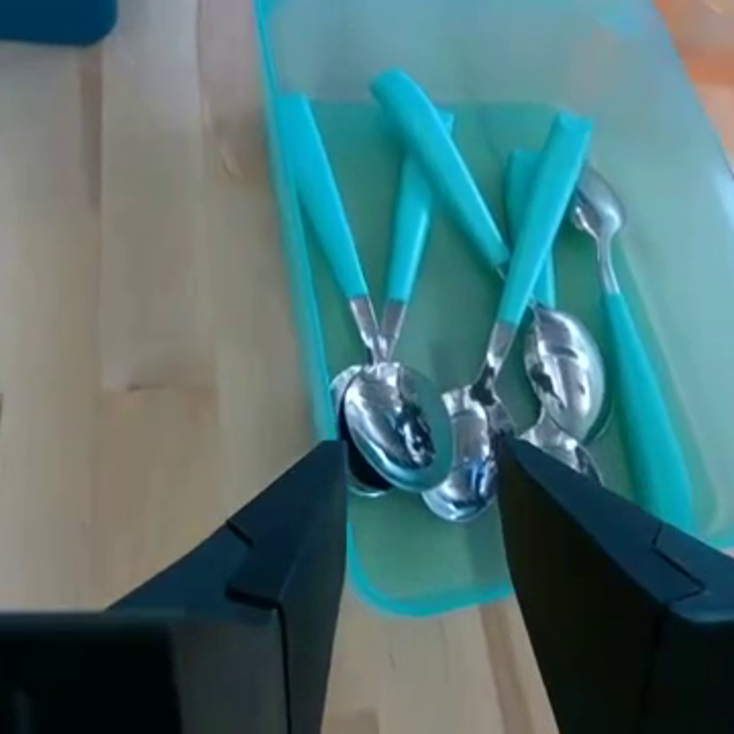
(1) Is the pale-handled utensil seen at (598,213) located at the right of the gripper, in this picture? Return a boolean.
Solution: true
(2) how far left-right is the handle seen at (308,162) relative to the hand
Tell me briefly.
Solution: Something like 4.1 centimetres to the left.
(3) Tell me whether the hand should shift up or down, as the wrist camera sees it, to point at the handle seen at (308,162). Answer in a sentence.
Solution: Shift up, then it points at the handle seen at (308,162).
(4) Distance from the jaw tips to the pale-handled utensil seen at (598,213) along the approach axis? Tell me briefly.
Solution: Close to 22.3 centimetres.
(5) How far off is the handle seen at (308,162) from whoever took this picture? Tell me briefly.
Solution: Close to 29.1 centimetres.
